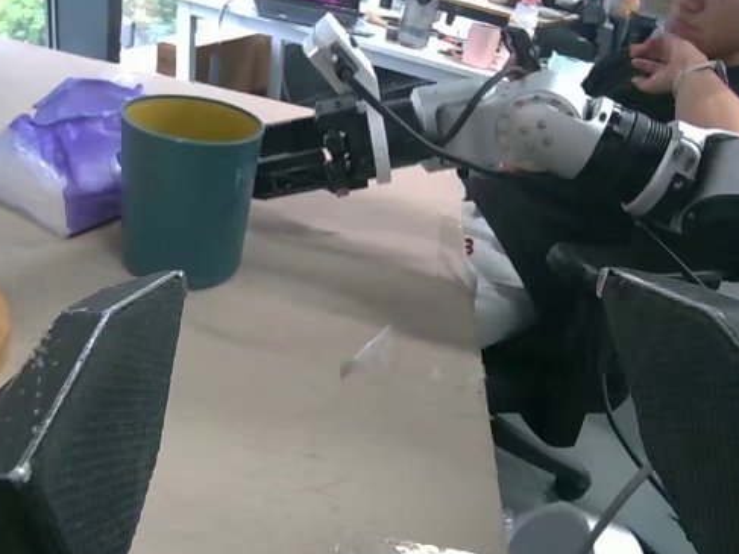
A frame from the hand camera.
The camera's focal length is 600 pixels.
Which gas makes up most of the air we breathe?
Nitrogen
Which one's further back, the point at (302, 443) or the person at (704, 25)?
The person at (704, 25).
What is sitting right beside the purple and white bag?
A dark teal cup
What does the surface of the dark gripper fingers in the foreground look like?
They have a fine, grid-like texture with worn, lighter edges.
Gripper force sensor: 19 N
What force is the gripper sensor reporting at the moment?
The gripper force sensor reads 19 N.
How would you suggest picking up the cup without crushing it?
Grip its sides gently, keeping it upright
